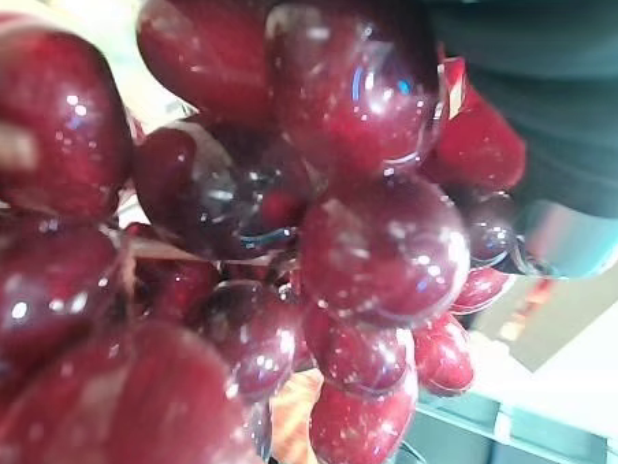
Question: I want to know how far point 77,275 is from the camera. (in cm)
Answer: 6.4 cm

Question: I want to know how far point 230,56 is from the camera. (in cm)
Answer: 6.7 cm

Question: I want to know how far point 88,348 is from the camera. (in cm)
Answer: 6.1 cm

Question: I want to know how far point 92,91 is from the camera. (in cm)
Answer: 6.2 cm

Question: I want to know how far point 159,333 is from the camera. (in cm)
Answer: 6.7 cm

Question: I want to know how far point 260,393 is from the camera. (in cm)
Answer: 9.1 cm

